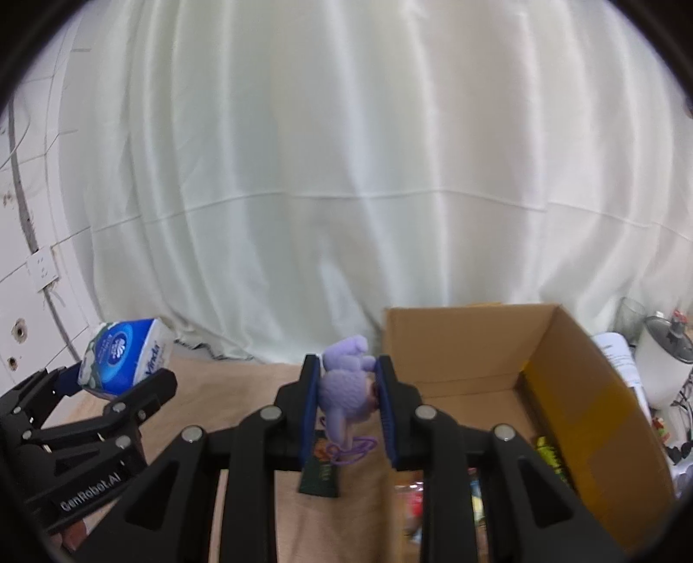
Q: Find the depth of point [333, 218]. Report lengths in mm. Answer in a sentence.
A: Point [333, 218] sits about 311 mm away.
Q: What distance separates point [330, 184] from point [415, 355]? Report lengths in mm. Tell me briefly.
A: About 231 mm.
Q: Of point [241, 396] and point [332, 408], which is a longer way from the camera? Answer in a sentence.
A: Point [241, 396] is farther.
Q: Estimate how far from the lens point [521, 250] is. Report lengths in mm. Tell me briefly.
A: About 276 mm.
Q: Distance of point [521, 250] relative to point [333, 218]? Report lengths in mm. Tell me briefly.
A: Just about 239 mm.
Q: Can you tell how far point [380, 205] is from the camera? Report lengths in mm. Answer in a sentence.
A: Point [380, 205] sits about 300 mm away.
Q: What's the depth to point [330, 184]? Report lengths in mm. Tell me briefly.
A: Roughly 287 mm from the viewpoint.
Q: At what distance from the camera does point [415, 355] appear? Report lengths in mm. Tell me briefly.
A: 322 mm or so.
